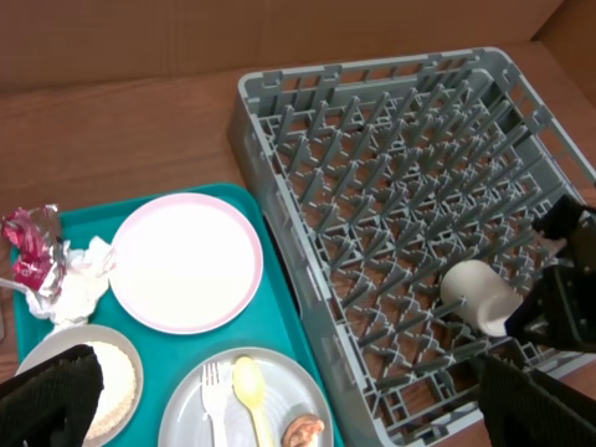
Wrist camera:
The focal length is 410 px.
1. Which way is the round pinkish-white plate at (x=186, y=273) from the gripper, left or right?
left
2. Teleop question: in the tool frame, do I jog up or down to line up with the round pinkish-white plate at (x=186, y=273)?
down
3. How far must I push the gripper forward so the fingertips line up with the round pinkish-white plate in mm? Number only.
356
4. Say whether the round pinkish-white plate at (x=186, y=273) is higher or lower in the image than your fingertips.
higher
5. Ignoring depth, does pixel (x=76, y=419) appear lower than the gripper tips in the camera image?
yes
